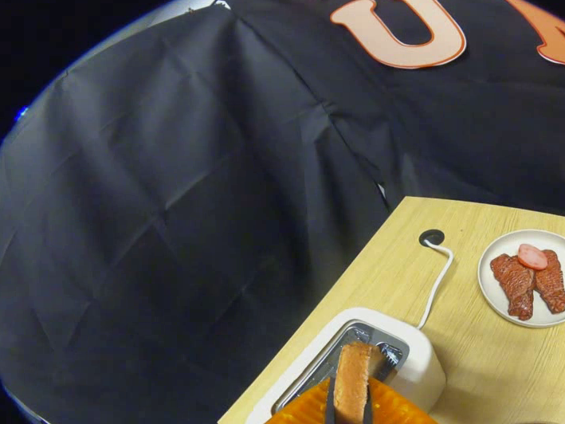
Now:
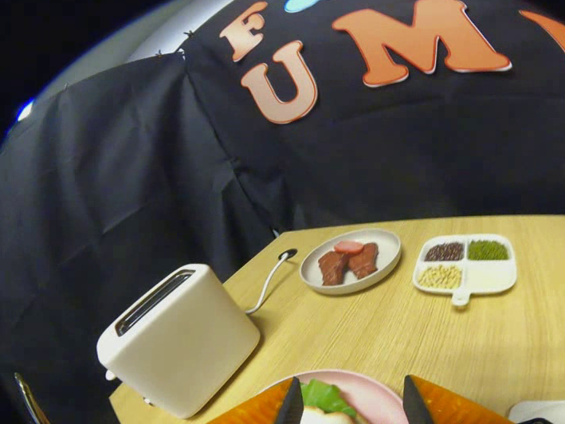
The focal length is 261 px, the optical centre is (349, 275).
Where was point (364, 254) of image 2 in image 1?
[551, 273]
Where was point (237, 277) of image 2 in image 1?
[370, 260]
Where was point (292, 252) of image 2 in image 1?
[436, 235]
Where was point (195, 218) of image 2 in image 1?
[284, 175]
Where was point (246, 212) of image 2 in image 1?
[346, 163]
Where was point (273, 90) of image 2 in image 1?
[389, 29]
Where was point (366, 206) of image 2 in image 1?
[507, 176]
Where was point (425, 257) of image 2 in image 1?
out of view
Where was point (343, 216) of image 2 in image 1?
[473, 181]
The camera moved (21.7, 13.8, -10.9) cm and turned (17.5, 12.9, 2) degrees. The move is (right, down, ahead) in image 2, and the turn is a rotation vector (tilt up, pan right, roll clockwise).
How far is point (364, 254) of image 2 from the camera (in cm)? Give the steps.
Same point in image 1: (551, 273)
Lens distortion: too large to triangulate
Depth: about 49.4 cm
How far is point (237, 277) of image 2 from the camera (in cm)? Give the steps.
Same point in image 1: (370, 260)
Lens distortion: too large to triangulate
Depth: about 65.8 cm
